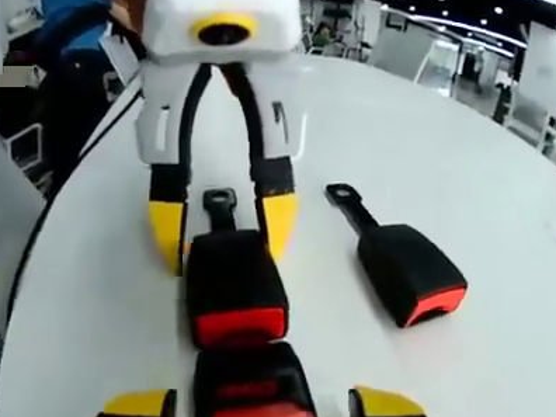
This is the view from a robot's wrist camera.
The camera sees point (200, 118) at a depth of 44.7 cm.
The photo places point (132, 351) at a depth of 13.6 cm.
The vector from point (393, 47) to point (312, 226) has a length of 165.9 cm.
